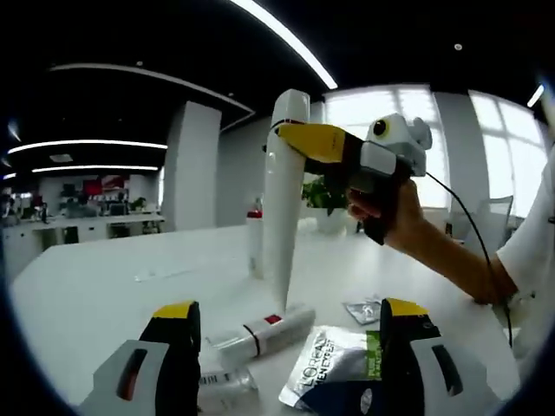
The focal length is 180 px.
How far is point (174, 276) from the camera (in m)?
0.323
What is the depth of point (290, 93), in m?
0.134
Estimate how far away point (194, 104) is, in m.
2.302
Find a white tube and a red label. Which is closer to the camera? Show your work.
White tube: pixel (284, 173), depth: about 13.2 cm
Red label: pixel (272, 318), depth: about 17.1 cm
Depths: 13.2 < 17.1
Closer to the camera: white tube
